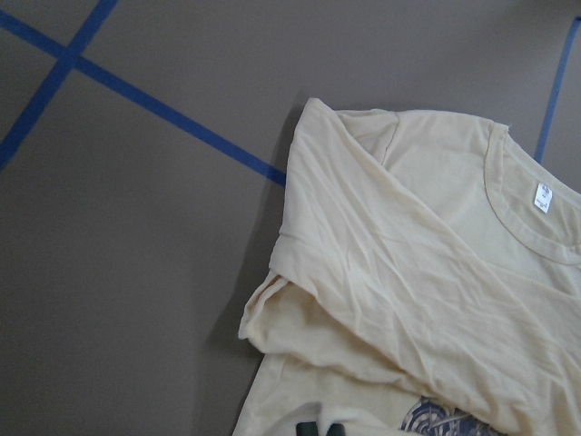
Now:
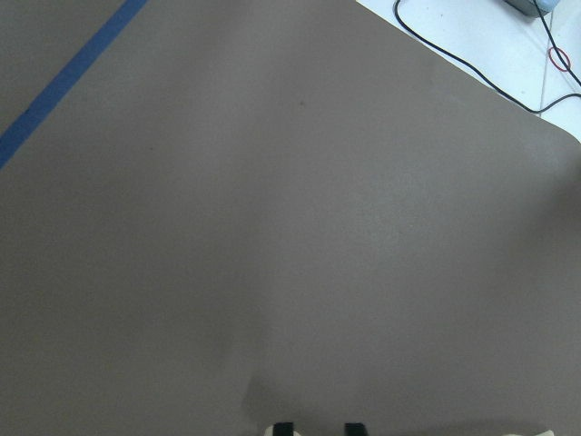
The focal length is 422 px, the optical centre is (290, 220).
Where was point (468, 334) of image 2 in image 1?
[458, 64]
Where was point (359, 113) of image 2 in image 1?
out of view
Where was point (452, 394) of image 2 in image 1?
[444, 94]
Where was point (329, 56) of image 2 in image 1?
out of view
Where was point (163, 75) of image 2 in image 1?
out of view
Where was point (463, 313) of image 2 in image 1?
[456, 51]
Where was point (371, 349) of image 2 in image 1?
[397, 58]
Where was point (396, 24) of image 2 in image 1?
out of view
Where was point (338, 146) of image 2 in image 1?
out of view
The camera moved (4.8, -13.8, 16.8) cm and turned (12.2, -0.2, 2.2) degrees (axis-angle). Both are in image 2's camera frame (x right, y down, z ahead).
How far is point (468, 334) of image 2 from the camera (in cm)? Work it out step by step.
In image 1: (458, 64)
Lens distortion: small
Corrected for the turn = (458, 64) rotated by (-12.2, 0.2, -2.2) degrees = (446, 154)
Disparity in y = 154 - 334 = -180 px
Pixels from centre = 154 - 220 = -66 px
Depth = (focal length × move down - pixels from centre × move ahead) / disparity = (422 × (-13.8) - (-66) × 16.8) / (-180) = (-5823.6 - (-1108.8)) / (-180) = -4714.8 / (-180) = 26.2 cm
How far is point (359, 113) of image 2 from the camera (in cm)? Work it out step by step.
In image 1: out of view, so can't triangulate
Depth by eye ≈ 29.3 cm
